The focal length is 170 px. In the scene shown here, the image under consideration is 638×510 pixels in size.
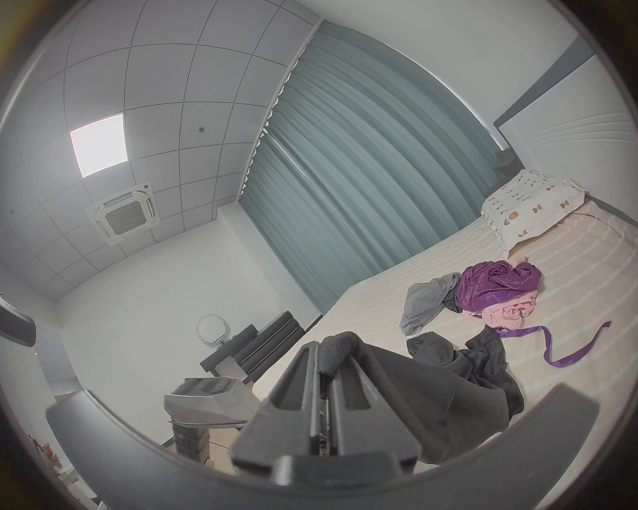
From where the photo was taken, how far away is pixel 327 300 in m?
2.958

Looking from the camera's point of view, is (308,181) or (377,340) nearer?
(377,340)

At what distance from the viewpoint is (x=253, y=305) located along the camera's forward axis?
2948 mm

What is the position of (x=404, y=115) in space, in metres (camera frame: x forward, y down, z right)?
(1.150, -1.232, 0.759)

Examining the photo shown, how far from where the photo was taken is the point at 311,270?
2.842 m

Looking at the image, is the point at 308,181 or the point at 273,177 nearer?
the point at 308,181

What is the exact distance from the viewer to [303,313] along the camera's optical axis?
306.2cm

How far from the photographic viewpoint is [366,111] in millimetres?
1319

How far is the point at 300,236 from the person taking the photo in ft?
8.627

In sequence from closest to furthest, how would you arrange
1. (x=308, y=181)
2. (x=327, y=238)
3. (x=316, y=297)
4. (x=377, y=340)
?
(x=377, y=340) < (x=308, y=181) < (x=327, y=238) < (x=316, y=297)

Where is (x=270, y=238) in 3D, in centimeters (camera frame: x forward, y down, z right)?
(316.4, -32.2, -90.4)

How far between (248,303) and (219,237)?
1.432m

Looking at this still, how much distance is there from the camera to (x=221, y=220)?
10.267ft

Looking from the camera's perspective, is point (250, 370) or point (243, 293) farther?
point (243, 293)

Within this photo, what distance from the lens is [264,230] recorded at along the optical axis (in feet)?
10.429

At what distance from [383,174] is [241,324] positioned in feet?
9.960

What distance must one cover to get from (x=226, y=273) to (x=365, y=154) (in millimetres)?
2918

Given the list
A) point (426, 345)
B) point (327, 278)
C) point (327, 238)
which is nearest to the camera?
point (426, 345)

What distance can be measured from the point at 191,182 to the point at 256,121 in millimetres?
1292

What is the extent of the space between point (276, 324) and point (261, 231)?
1.757 m

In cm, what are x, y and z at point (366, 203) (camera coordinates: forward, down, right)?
(177.0, -56.2, 51.0)

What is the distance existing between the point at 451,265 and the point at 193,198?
3323 mm

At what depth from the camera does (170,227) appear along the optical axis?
241.8 cm
